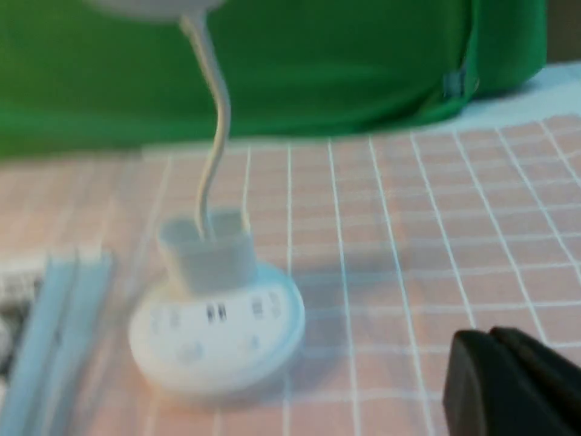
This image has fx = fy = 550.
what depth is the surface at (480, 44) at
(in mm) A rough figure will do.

618 millimeters.

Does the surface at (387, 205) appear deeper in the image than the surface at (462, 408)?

Yep.

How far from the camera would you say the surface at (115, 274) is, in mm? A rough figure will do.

490 millimeters.

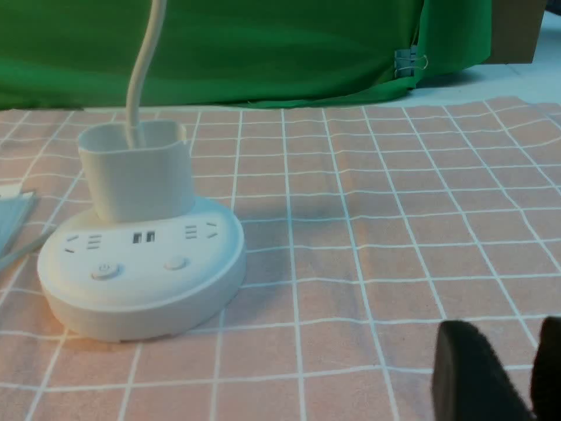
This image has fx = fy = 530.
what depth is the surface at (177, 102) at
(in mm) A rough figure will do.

622 millimeters.

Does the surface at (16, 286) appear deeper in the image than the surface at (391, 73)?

Nope.

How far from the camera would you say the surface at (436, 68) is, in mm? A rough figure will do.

644 millimeters.

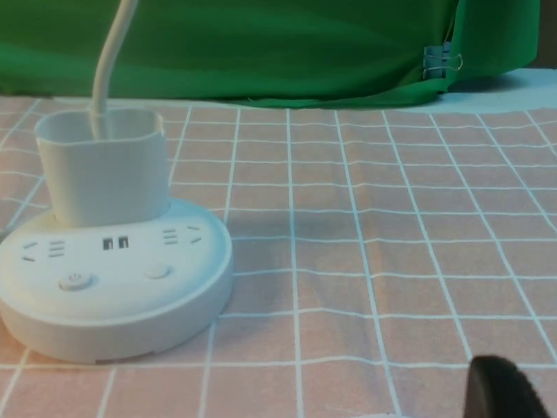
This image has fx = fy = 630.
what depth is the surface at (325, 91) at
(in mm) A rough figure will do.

628 millimeters.

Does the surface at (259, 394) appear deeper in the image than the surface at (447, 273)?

Nope.

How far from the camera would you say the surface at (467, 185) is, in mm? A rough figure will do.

494 millimeters.

